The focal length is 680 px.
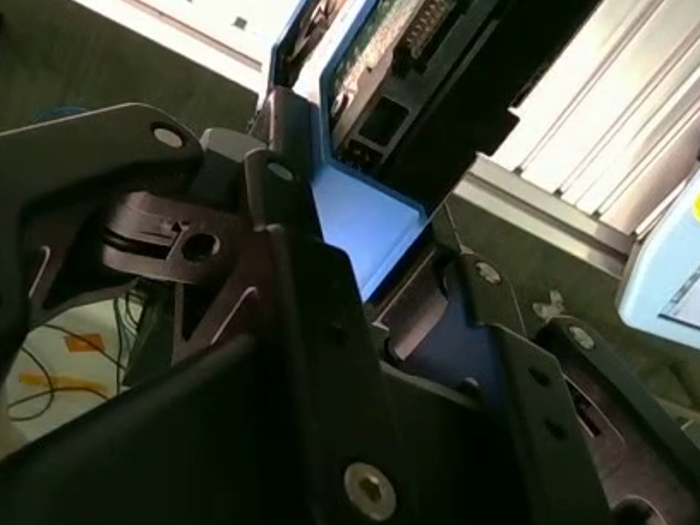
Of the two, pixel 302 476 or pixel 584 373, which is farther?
pixel 584 373

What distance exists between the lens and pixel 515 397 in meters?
0.094

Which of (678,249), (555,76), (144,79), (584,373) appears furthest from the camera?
(144,79)

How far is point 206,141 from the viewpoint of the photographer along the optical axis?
0.392ft

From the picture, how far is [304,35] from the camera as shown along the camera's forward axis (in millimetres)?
213

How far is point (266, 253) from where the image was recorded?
9.4 centimetres

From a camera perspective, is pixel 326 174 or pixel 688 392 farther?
pixel 688 392

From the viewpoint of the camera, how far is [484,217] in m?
1.522

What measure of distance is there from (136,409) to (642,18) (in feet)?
1.602

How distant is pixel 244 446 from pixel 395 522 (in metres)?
0.017

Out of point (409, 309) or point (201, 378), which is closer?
point (201, 378)

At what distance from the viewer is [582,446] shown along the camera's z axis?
0.303 feet

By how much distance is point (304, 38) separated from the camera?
0.693ft

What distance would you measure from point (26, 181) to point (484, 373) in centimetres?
6.9

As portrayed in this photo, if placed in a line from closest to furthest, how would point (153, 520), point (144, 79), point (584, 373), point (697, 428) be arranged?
point (153, 520)
point (584, 373)
point (144, 79)
point (697, 428)

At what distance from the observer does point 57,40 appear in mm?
1249

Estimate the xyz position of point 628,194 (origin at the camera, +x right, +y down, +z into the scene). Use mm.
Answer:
(217, -54, 548)

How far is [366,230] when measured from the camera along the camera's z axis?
135 mm

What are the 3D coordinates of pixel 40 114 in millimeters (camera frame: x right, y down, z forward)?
(-640, -306, 1335)

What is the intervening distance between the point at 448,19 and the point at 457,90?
1.2cm

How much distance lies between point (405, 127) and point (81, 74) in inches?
52.42

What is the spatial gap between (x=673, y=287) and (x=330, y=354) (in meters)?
0.534

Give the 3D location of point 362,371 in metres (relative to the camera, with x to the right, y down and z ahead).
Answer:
(0.001, 0.013, 0.082)
